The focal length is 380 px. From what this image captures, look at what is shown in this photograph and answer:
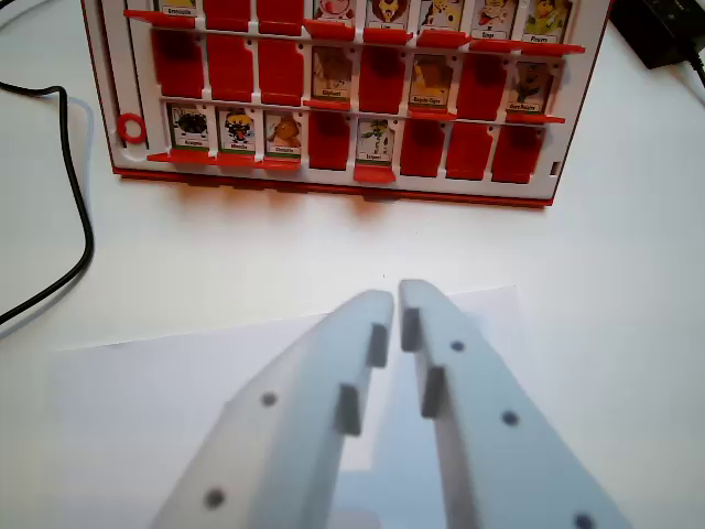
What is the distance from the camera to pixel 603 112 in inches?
12.40

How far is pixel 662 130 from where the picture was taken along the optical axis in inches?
12.22

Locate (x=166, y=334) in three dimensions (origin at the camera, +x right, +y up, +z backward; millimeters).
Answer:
(-118, -50, -238)

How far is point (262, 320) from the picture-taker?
243mm

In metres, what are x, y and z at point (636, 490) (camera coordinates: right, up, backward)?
(0.159, -0.136, -0.215)

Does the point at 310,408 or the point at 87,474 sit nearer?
the point at 310,408

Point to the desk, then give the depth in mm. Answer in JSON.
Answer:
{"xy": [275, 258], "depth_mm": 260}

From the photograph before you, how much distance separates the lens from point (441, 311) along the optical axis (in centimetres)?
9.1

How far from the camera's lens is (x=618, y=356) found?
24.4cm

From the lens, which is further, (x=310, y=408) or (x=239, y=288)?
(x=239, y=288)

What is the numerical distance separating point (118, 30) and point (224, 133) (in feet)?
0.265

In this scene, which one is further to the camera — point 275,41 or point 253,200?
point 253,200

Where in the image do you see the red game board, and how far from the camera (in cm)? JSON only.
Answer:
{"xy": [342, 183], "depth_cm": 27.0}

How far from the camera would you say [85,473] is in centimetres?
20.8

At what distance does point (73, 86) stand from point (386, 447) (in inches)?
14.00

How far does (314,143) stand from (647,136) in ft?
0.880

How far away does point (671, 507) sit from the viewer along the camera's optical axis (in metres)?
0.212

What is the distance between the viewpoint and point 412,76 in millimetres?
241

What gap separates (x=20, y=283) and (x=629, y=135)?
456 mm
